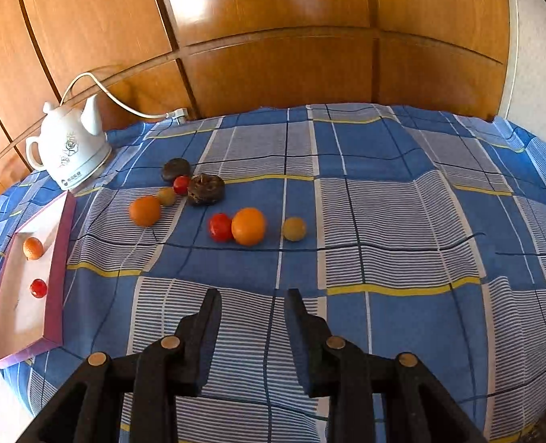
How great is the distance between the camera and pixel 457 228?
0.694 ft

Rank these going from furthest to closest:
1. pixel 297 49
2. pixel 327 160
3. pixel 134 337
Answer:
pixel 297 49, pixel 327 160, pixel 134 337

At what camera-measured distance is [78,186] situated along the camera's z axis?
37.9 cm

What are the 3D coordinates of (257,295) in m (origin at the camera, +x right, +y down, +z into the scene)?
(-0.013, 0.065, 0.209)

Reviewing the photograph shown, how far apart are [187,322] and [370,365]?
7.0 cm

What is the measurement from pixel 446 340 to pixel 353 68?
1.558 ft

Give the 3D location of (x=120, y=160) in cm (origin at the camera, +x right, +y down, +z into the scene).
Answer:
(-30.3, -12.6, 41.6)

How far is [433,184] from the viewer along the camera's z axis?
0.256 meters

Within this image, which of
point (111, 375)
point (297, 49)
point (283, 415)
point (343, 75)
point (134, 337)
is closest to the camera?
point (111, 375)

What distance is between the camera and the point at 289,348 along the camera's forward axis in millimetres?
172

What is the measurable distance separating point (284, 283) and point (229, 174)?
0.181 metres

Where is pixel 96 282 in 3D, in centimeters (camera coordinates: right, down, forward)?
(-19.8, 6.8, 22.1)

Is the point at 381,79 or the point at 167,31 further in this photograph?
the point at 381,79

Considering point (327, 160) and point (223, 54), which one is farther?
point (223, 54)

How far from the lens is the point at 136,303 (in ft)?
0.687

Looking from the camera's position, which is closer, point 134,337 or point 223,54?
point 134,337

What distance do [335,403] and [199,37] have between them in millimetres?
536

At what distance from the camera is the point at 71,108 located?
33.2 centimetres

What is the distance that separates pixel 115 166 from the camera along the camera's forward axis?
1.335 feet

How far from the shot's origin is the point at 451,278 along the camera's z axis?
19.0 centimetres

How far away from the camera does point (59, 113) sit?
30.8cm

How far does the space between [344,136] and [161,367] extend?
38.1 cm

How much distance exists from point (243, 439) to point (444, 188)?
31.9 centimetres
